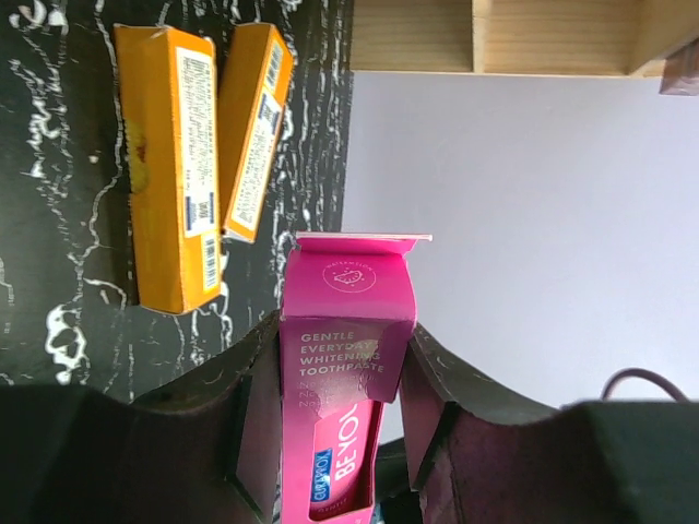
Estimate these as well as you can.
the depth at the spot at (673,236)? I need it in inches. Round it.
I'd estimate 27 in.
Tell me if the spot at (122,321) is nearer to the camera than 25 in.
yes
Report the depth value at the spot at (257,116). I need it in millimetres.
I'd estimate 359 mm.
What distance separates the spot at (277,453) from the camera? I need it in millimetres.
Approximately 121 mm.
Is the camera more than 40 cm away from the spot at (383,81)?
yes
